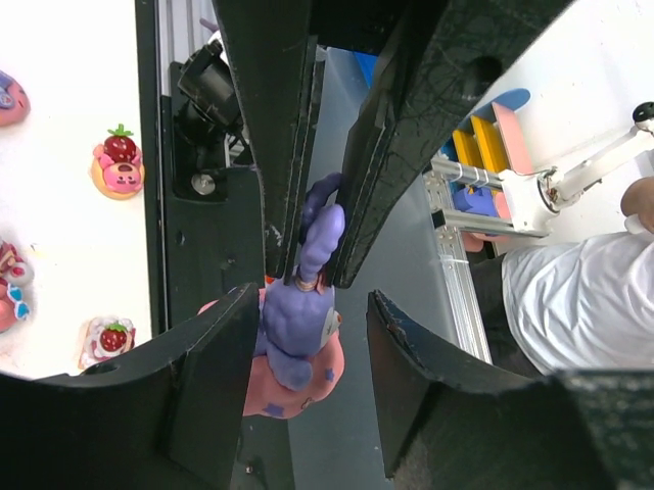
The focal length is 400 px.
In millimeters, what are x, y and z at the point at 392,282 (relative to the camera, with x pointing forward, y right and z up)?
(665, 112, -54)

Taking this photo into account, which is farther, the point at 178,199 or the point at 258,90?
the point at 178,199

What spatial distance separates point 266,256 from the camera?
4.81 inches

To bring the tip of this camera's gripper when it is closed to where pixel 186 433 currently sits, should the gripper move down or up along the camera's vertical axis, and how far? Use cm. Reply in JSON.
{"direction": "down", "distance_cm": 1.8}

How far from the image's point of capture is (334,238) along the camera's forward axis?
112mm

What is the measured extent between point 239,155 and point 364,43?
0.48m

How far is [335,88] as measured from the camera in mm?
731

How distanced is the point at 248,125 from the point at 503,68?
0.178ft

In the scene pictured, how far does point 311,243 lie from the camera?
115 millimetres

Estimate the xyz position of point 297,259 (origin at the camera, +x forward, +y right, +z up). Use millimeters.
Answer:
(128, -9, -3)

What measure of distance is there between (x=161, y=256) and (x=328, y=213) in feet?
1.30

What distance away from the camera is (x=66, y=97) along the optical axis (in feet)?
1.48

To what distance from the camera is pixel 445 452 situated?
0.06 meters

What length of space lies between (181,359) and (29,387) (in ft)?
0.13

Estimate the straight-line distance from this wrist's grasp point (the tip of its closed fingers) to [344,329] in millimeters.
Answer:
438

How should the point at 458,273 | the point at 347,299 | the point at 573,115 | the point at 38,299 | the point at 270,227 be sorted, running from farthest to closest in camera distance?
the point at 573,115
the point at 458,273
the point at 347,299
the point at 38,299
the point at 270,227

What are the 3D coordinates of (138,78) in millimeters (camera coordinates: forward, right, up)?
(510, -239, 220)

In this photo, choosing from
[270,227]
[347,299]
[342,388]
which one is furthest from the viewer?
[347,299]

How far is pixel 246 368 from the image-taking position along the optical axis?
5.16 inches

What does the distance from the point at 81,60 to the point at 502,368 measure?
3.353ft

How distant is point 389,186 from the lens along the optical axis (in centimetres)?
10.2

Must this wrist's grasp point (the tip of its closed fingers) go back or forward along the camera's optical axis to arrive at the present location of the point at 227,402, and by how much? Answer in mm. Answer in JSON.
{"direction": "back", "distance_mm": 44}

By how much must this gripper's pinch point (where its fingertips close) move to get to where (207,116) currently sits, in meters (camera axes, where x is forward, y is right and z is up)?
(0.284, -0.122, 0.161)

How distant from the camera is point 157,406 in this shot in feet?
0.20

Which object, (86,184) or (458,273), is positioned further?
(458,273)

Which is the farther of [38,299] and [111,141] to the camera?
[111,141]

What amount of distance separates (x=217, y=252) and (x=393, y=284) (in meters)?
0.30
